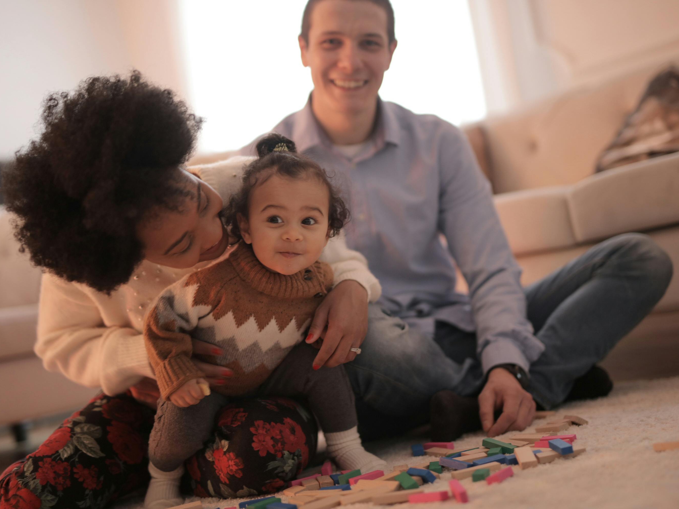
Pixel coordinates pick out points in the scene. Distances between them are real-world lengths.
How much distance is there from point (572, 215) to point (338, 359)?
1.21 m

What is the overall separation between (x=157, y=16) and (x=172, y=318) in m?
4.10

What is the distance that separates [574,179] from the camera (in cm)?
247

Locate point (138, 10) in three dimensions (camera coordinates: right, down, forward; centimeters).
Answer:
(-150, -181, 447)

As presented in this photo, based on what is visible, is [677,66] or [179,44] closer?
[677,66]

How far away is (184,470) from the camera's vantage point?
103cm

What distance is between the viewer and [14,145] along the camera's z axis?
398 centimetres

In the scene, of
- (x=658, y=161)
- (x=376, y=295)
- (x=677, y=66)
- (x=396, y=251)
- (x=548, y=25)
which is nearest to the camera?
(x=376, y=295)

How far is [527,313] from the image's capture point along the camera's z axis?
141 centimetres

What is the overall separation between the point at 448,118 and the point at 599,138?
63.6 inches

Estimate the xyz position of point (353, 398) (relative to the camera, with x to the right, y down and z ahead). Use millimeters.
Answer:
(24, 245, 1035)

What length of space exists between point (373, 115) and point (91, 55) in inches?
143

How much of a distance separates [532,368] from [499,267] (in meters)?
0.24

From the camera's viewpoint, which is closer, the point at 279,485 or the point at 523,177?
the point at 279,485

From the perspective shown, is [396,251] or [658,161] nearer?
[396,251]

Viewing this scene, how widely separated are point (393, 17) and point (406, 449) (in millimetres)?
940

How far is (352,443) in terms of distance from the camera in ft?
3.32

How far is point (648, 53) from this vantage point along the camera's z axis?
3580mm

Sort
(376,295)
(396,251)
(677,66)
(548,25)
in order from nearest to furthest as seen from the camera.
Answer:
(376,295), (396,251), (677,66), (548,25)

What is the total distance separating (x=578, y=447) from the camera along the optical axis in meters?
0.85

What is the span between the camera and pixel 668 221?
175 cm

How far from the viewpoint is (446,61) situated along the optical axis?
13.0 feet

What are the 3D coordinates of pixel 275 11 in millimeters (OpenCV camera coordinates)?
(-444, -1690, 4198)
